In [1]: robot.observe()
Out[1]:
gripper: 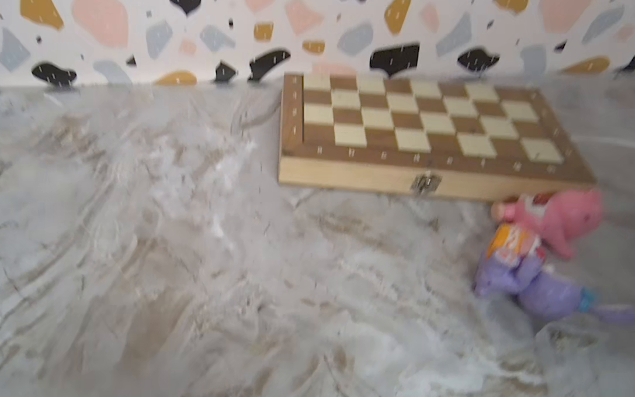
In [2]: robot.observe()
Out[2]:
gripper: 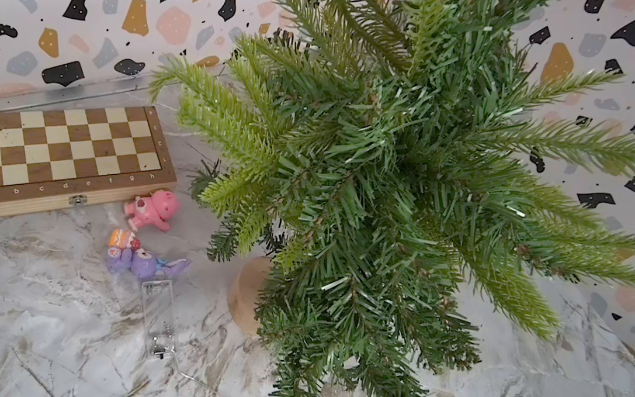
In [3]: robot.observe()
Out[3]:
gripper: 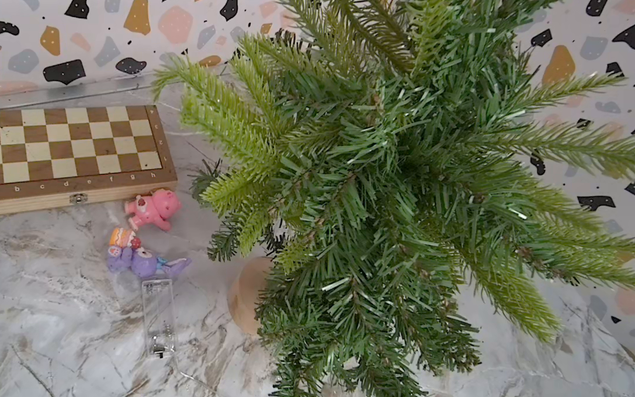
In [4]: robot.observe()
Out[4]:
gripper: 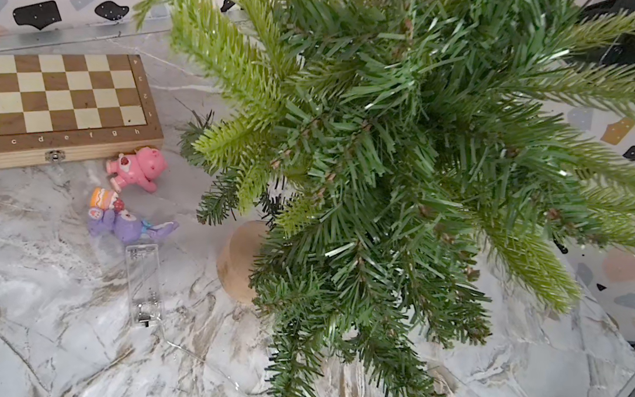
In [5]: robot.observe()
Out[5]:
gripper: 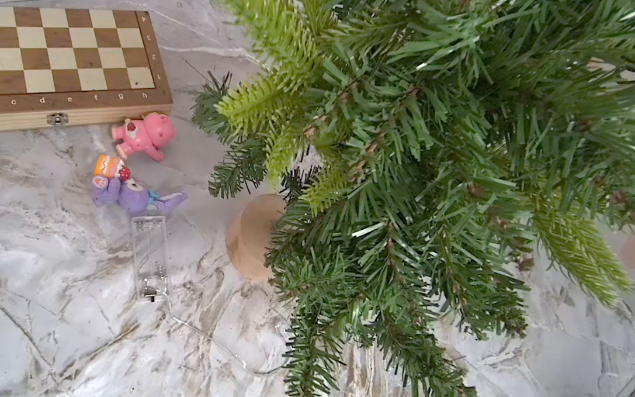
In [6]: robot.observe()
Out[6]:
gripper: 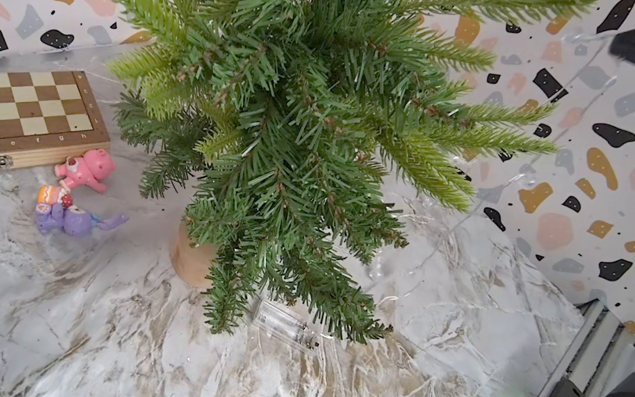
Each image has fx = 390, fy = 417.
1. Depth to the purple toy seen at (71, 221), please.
About 355 mm.
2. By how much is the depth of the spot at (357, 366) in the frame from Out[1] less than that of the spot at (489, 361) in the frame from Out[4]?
308 mm.
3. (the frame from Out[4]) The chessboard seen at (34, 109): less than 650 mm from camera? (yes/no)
Yes.
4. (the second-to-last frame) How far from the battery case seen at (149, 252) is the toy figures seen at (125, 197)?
About 57 mm.
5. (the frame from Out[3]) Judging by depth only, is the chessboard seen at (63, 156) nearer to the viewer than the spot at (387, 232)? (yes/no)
No.
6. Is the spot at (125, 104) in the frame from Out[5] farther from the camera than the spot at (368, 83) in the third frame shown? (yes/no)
Yes.
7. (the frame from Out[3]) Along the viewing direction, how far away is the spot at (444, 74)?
About 224 mm.
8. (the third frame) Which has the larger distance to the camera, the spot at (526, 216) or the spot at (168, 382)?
The spot at (168, 382).
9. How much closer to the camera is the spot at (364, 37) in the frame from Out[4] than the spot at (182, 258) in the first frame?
79 mm.
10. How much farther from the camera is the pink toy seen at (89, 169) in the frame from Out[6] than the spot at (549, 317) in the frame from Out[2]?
133 mm.
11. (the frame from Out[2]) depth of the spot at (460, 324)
About 274 mm.
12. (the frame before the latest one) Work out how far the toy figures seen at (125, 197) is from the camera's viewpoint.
About 349 mm.
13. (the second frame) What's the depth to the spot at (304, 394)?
About 250 mm.
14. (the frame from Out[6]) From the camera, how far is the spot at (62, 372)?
About 299 mm.
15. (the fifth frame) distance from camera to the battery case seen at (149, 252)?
About 363 mm.
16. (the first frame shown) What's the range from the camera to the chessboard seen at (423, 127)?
About 373 mm.
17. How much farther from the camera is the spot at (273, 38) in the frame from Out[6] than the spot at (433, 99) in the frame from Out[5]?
45 mm.
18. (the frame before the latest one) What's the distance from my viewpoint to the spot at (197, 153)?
About 437 mm.
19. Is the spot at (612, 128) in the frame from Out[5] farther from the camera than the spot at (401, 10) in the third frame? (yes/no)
No.
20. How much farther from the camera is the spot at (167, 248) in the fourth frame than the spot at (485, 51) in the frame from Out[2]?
182 mm.
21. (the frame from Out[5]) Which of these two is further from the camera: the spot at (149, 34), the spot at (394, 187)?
The spot at (149, 34).
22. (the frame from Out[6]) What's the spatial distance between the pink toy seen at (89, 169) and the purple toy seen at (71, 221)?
About 75 mm.
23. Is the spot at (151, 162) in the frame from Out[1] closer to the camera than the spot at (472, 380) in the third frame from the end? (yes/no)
Yes.
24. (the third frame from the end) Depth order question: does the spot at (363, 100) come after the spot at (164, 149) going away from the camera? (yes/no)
No.
